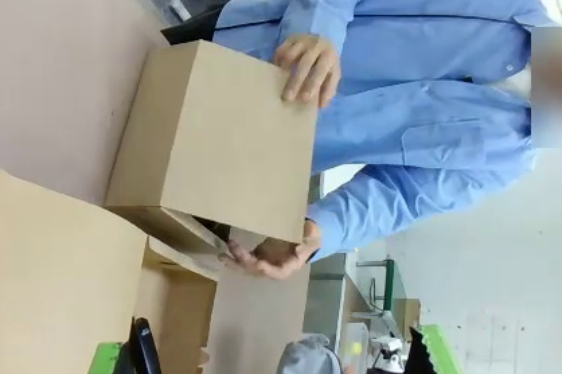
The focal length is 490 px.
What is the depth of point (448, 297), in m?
3.330
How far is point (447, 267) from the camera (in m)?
3.453
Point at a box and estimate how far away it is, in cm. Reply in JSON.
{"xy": [214, 147], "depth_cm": 63.7}
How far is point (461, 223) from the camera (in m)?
3.531
